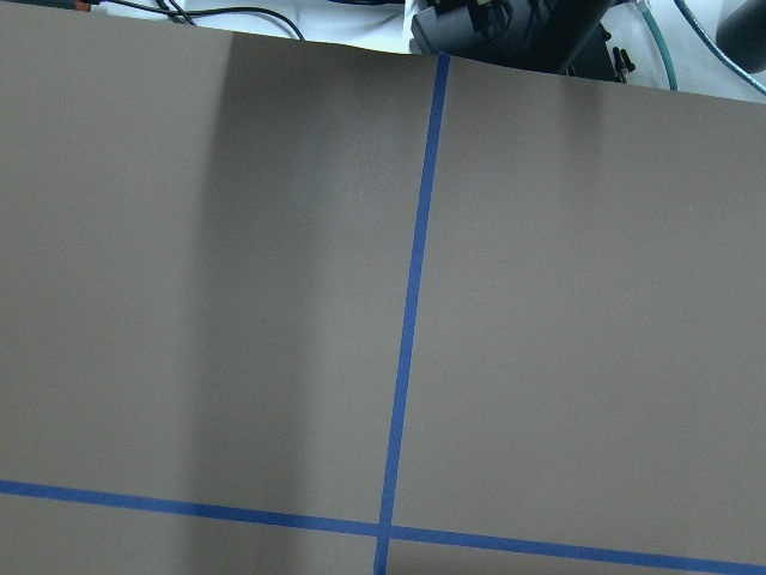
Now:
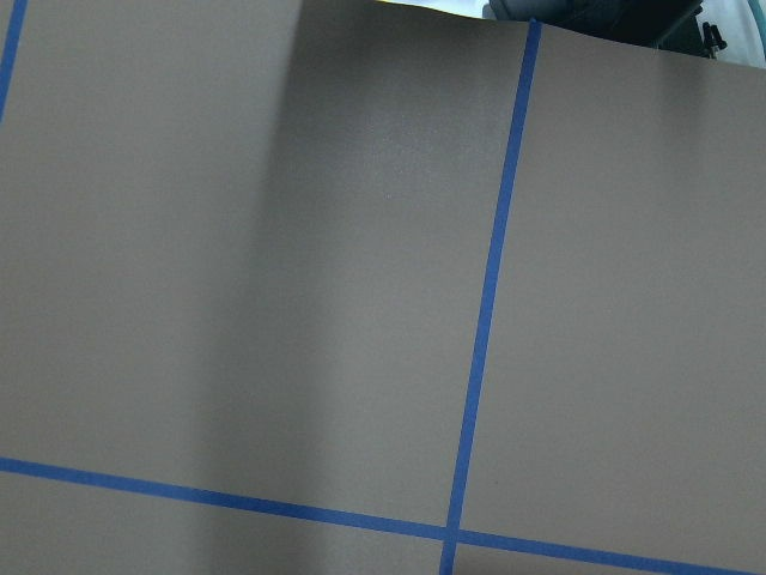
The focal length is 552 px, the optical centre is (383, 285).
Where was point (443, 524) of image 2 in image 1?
[376, 521]
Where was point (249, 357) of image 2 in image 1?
[189, 371]
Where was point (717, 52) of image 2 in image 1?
[626, 73]
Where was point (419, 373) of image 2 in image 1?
[349, 379]
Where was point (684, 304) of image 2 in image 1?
[592, 306]
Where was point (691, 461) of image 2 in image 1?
[607, 452]
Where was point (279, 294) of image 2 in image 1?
[216, 310]
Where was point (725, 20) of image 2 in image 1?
[633, 45]
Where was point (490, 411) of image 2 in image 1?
[416, 412]
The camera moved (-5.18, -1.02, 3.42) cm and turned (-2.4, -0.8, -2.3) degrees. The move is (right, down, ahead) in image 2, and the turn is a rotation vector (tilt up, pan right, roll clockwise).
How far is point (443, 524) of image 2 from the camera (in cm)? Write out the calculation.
In image 1: (376, 521)
Lens distortion: small
Without the rotation = (376, 521) rotated by (2.4, 0.8, 2.3) degrees = (375, 494)
Parallax in x = 375 − 443 = -68 px
Pixels from centre = 375 − 383 = -8 px
Depth = (focal length × move right − pixels from centre × move ahead) ÷ parallax = (552 × (-5.18) − (-8) × 3.42) ÷ (-68) = (-2859.36 − (-27.36)) ÷ (-68) = -2832 ÷ (-68) = 41.6 cm
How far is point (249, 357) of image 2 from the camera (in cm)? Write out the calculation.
In image 1: (189, 371)
Lens distortion: small
Without the rotation = (189, 371) rotated by (2.4, 0.8, 2.3) degrees = (196, 340)
Parallax in x = 196 − 249 = -53 px
Pixels from centre = 196 − 383 = -187 px
Depth = (focal length × move right − pixels from centre × move ahead) ÷ parallax = (552 × (-5.18) − (-187) × 3.42) ÷ (-53) = (-2859.36 − (-639.54)) ÷ (-53) = -2219.82 ÷ (-53) = 41.9 cm
